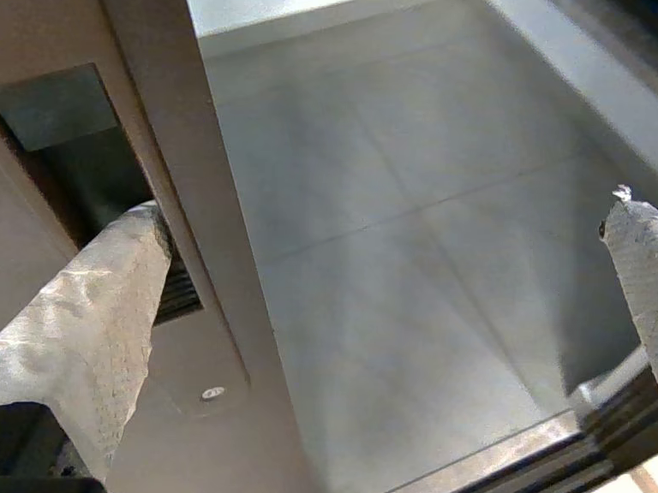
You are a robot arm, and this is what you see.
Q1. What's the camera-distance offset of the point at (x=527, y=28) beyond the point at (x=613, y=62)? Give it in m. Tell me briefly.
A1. Estimated 0.29 meters.

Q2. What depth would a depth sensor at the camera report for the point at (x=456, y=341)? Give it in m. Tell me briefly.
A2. That's 1.25 meters.

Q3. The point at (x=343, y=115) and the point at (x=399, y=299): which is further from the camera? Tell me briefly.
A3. The point at (x=343, y=115) sits farther back.

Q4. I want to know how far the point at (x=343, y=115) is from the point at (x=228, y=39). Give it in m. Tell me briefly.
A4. Close to 0.49 meters.

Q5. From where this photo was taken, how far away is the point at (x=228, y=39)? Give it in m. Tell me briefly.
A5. 1.81 meters from the camera.

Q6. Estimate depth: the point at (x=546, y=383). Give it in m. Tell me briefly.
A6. 1.19 meters.

